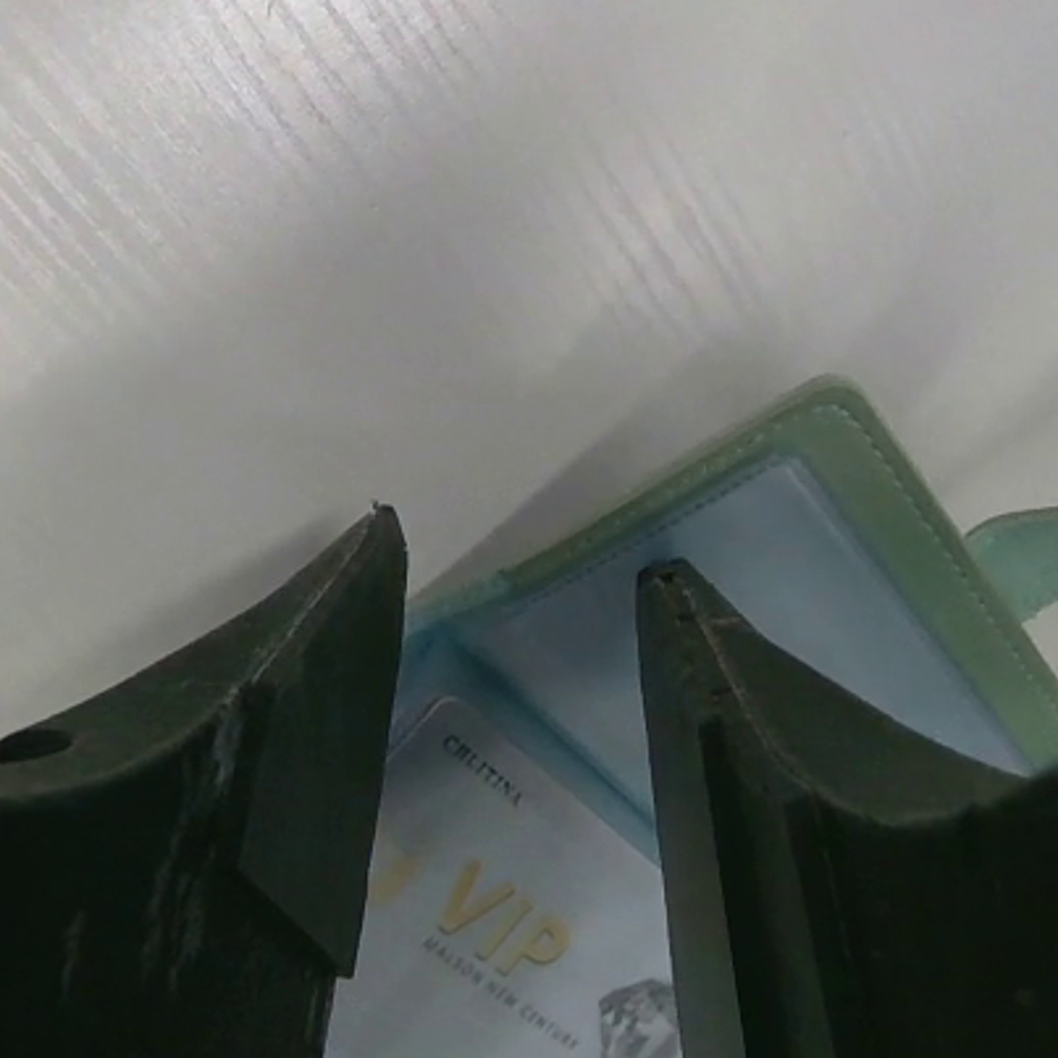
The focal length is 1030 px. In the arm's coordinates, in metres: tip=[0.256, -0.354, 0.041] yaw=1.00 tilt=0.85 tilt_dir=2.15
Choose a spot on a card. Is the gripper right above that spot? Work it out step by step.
Card: pixel (513, 951)
Spot straight below the gripper: (466, 551)
Offset right in the image: about 0.005 m
Offset up in the image: about -0.068 m
Image right, in the arm's axes = (cos(yaw), sin(yaw)) = (cos(1.00), sin(1.00)) = (0.540, 0.841)
Image up, in the arm's axes = (-sin(yaw), cos(yaw)) = (-0.841, 0.540)
Move = offset right * image right + offset up * image up = 0.005 * (0.540, 0.841) + (-0.068) * (-0.841, 0.540) = (0.060, -0.033) m
New position = tip + move = (0.256, -0.354) + (0.060, -0.033) = (0.316, -0.387) m
Length of the move = sqrt(0.060^2 + (-0.033)^2) = 0.068 m
Lined up (within 0.02 m)? 0.068 >= 0.02, so no
